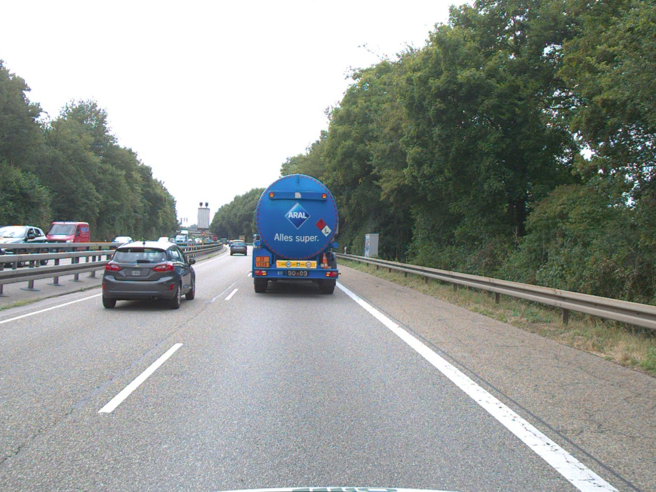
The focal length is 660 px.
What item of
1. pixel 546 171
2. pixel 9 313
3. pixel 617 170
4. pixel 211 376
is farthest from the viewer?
pixel 546 171

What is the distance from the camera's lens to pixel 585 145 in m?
17.3

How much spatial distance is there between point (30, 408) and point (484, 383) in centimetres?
467

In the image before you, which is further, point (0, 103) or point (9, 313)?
point (0, 103)

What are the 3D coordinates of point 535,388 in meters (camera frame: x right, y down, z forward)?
(2.23, 1.47, 7.20)

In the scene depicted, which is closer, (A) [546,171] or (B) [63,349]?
(B) [63,349]

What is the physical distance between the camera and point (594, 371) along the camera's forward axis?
8.33m

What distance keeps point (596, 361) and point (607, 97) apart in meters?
6.99

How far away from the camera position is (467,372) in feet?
26.5

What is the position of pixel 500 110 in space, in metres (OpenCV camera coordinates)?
(7.46, -5.56, 28.80)

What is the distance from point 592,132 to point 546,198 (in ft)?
17.3

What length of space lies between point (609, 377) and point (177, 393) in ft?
16.5

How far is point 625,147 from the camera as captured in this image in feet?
51.7

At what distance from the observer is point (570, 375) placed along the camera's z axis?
803 centimetres

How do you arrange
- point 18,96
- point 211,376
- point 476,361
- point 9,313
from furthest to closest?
point 18,96
point 9,313
point 476,361
point 211,376

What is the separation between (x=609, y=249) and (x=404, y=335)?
28.5ft

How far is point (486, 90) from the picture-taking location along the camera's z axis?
79.9 feet

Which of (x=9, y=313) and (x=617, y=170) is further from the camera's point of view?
(x=617, y=170)

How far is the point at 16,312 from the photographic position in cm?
1368

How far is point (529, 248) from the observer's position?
76.8 ft

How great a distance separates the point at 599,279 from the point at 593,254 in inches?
29.9

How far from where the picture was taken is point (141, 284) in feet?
43.7

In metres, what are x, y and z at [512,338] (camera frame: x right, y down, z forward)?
(3.06, 1.46, 11.06)
